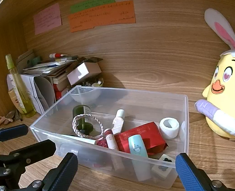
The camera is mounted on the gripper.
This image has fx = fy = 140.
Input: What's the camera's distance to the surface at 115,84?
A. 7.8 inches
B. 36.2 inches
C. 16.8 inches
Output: C
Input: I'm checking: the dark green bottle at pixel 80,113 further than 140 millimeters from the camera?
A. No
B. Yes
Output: B
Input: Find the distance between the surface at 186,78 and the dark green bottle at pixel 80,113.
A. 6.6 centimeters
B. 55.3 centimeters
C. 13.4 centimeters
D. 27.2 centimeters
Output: D
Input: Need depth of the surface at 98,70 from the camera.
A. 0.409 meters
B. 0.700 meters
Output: A
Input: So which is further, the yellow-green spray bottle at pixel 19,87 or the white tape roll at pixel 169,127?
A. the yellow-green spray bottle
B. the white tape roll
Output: A
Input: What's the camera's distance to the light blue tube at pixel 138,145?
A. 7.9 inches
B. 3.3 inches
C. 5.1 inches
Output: A
